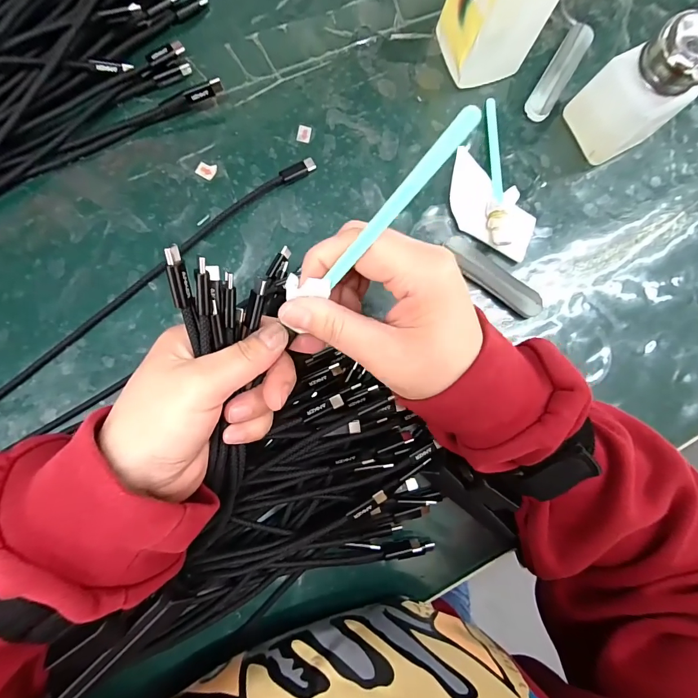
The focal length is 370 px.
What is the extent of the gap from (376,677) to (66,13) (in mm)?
435

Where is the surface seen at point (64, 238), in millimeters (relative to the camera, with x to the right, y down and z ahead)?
(-191, -74, 253)

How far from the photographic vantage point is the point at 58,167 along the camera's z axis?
25.4cm

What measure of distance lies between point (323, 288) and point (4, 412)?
23.2cm

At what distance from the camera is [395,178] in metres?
0.27

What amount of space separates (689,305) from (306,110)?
0.33 metres

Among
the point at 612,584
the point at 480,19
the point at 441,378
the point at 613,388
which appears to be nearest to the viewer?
the point at 441,378

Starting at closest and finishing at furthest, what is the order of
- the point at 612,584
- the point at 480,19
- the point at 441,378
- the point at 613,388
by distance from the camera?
the point at 441,378, the point at 612,584, the point at 480,19, the point at 613,388

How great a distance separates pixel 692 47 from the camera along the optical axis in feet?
0.69

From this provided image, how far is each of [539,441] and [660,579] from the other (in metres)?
0.11

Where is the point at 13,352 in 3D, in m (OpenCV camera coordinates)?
(-0.217, 0.003, 0.243)

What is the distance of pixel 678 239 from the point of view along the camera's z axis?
11.07 inches

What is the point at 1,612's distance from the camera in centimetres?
15.7

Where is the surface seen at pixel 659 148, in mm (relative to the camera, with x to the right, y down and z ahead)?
(251, -162, 289)

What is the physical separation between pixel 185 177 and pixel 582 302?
30.4cm

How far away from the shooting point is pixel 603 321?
273 millimetres

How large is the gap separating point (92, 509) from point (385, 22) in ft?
1.19

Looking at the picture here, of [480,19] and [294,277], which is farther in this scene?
[480,19]

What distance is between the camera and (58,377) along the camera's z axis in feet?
0.81

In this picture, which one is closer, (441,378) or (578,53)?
(441,378)

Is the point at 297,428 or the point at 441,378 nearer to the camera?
the point at 441,378

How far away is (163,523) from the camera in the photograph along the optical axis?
6.14 inches

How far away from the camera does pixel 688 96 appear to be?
23.5 cm
